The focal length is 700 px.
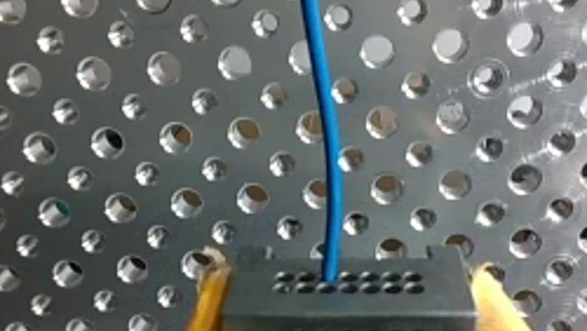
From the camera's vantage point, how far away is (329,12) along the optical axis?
196 millimetres

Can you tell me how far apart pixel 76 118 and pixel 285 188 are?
0.207 feet

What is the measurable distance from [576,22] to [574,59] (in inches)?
0.40

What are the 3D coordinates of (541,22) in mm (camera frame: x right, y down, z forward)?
(67, -39, 190)

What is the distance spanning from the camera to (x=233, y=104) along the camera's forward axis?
0.20 metres

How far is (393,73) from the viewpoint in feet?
0.65

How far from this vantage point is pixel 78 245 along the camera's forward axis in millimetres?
220

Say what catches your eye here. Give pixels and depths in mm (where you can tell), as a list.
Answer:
- blue cable (329, 111)
- grey connector (346, 304): 115 mm

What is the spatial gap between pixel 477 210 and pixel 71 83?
0.12 m

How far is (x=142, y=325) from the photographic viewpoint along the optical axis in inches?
8.99

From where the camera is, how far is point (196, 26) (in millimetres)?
202

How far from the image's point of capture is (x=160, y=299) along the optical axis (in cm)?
22.3

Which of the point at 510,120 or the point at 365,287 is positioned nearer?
the point at 365,287

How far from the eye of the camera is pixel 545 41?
0.19m

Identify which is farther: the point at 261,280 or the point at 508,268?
the point at 508,268

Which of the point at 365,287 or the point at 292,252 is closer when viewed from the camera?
the point at 365,287

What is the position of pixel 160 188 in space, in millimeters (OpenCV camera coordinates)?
(-39, 7, 212)

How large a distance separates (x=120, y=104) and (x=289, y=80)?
0.05m
